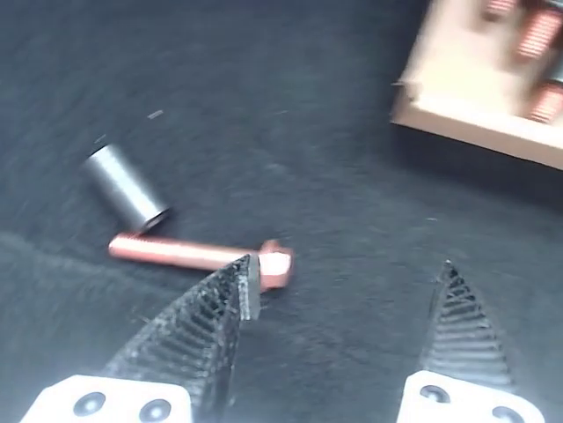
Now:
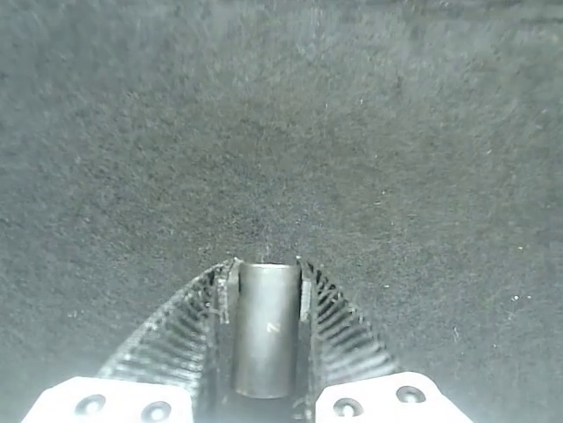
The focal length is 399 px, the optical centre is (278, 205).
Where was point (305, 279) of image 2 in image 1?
moved
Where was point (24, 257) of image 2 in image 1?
out of view
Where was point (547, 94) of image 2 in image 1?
out of view
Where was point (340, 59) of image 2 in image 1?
out of view
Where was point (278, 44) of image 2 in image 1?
out of view
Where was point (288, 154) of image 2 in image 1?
out of view
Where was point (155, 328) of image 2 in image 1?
on the gripper
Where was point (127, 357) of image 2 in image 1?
on the gripper
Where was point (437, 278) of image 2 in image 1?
out of view
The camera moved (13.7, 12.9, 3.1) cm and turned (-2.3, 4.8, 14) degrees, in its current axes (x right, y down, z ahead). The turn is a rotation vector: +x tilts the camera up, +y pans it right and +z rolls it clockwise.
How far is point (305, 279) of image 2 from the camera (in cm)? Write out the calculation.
Match in image 1: it moved, so can't triangulate
Depth ≈ 12.0 cm
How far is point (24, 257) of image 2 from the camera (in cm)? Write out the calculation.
Match in image 1: out of view, so can't triangulate
Depth ≈ 16.4 cm
